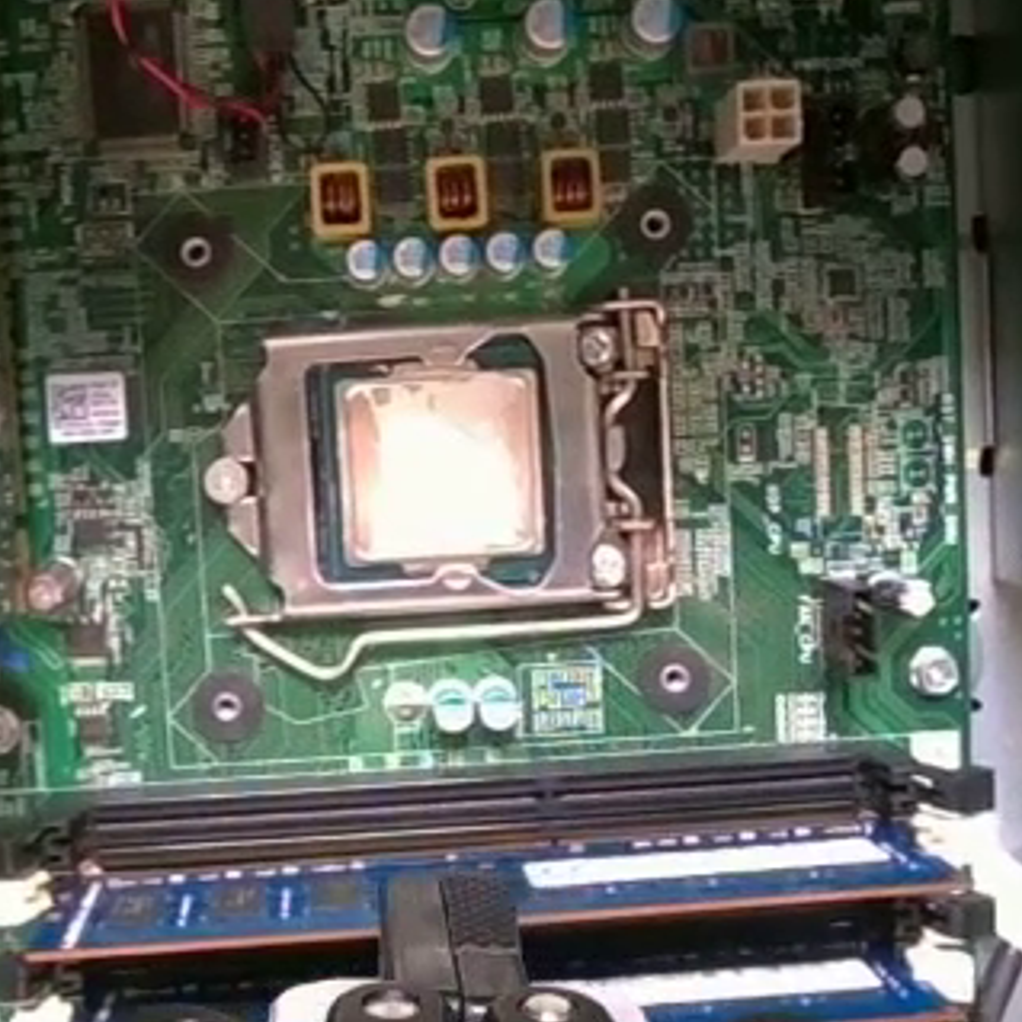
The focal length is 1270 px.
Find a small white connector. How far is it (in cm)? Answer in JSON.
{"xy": [760, 120], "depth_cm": 19.5}
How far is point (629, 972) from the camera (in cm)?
18.8
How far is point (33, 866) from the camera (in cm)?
20.0
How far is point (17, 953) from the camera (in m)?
0.197
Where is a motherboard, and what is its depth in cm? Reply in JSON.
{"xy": [203, 277], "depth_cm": 20.7}
